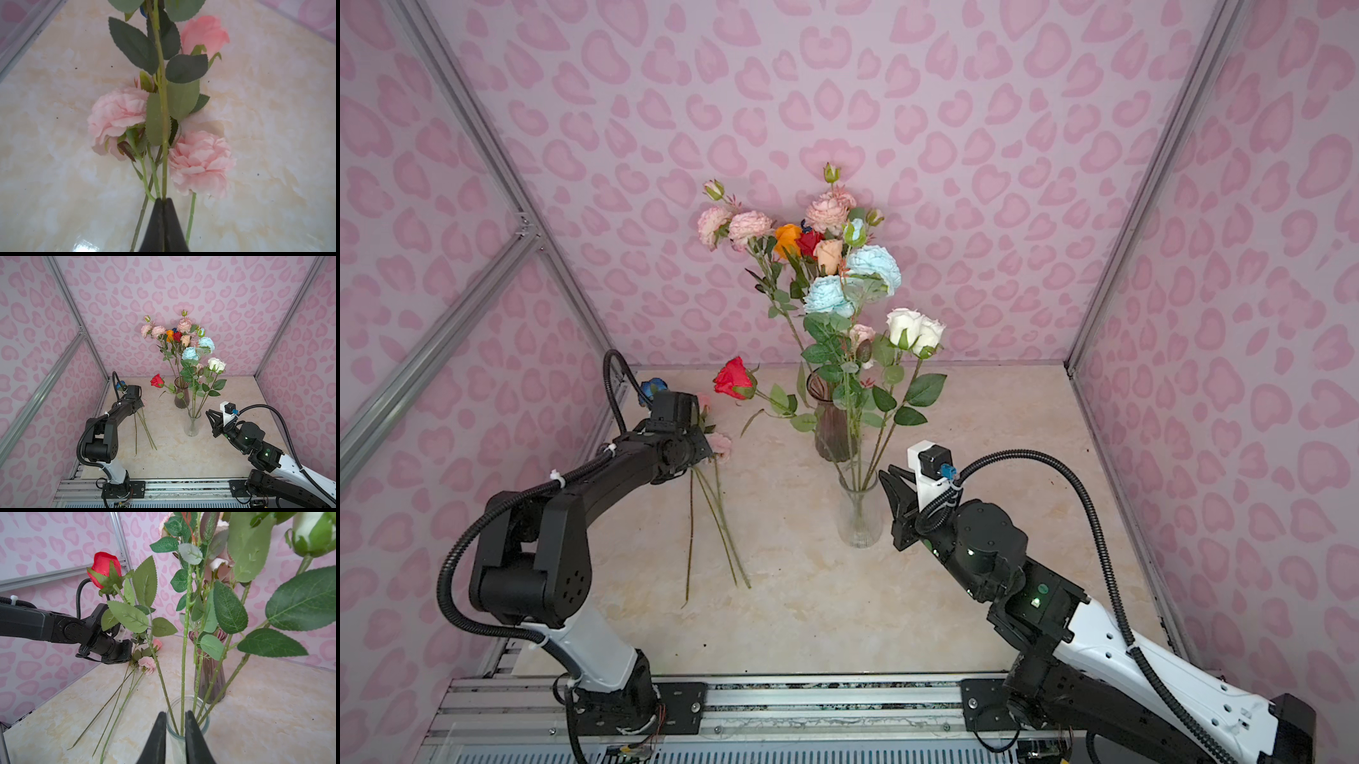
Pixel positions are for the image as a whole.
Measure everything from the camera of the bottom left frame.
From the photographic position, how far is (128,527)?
0.713 m

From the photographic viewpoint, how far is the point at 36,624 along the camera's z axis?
0.913ft

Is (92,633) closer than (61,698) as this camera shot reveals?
Yes

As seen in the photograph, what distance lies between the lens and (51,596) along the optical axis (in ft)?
1.952

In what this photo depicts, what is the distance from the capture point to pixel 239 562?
12.8 centimetres

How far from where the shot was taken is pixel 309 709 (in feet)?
1.173

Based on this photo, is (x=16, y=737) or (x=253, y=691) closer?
(x=253, y=691)

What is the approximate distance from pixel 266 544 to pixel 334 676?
580 millimetres

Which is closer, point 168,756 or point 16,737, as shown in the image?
point 168,756

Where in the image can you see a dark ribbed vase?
(210, 678)

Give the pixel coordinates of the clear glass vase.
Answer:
(177, 739)

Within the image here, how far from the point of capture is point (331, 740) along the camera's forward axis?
29.9 centimetres

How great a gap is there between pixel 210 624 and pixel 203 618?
0.013 m

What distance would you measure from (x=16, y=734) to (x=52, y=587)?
496 mm

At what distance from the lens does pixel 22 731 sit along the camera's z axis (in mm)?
476

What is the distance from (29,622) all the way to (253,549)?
1.196ft

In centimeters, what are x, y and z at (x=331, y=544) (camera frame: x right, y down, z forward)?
(13.8, -7.4, 11.3)

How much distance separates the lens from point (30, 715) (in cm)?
52.5

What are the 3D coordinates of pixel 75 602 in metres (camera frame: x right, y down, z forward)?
(-0.420, -0.150, 0.663)
